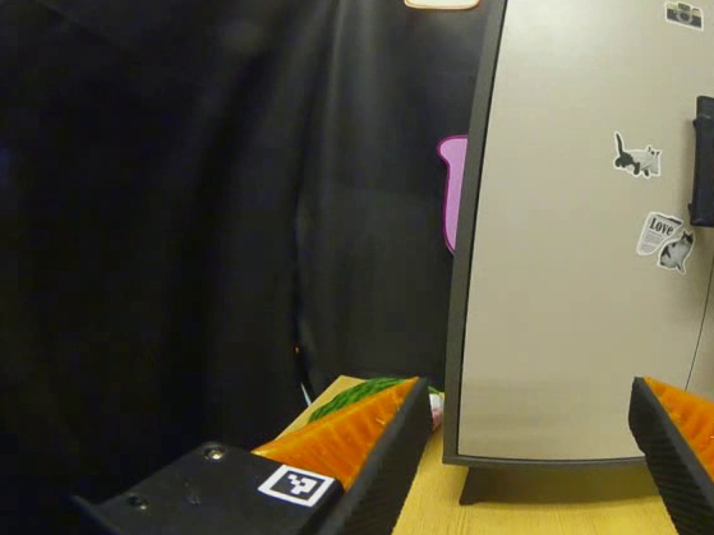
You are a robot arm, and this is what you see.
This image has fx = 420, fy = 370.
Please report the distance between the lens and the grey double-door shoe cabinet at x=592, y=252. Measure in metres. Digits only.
0.331
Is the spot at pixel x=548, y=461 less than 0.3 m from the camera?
no
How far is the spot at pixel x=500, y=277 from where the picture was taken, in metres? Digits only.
0.365
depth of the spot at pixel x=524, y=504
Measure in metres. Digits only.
0.477
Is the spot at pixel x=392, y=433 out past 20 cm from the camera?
no
